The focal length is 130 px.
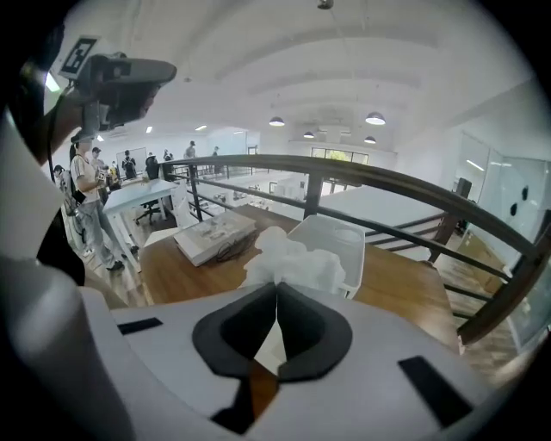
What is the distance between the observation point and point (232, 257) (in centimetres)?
39.0

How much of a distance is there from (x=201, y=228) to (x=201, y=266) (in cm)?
16.5

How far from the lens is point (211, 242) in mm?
390

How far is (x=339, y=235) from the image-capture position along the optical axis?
0.38 metres

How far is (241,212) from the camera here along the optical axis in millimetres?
687

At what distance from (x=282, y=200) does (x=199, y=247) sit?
518mm

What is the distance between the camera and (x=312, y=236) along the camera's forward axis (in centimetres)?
36.9

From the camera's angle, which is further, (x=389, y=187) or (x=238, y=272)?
(x=389, y=187)

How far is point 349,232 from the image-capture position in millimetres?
386

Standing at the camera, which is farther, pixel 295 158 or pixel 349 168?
pixel 295 158

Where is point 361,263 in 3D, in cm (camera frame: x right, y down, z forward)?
(20.8, 11.0, 27.6)

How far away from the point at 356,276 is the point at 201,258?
417 mm

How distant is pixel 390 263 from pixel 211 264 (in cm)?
60.3

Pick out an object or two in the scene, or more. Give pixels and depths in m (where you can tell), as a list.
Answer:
- desk (142, 197)
- box (337, 238): 0.365 m

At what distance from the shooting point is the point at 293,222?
24.29 inches

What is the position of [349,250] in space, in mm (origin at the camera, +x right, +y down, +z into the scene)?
(201, 85, 322)

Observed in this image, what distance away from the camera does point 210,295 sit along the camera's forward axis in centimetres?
27.7

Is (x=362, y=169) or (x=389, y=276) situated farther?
(x=362, y=169)
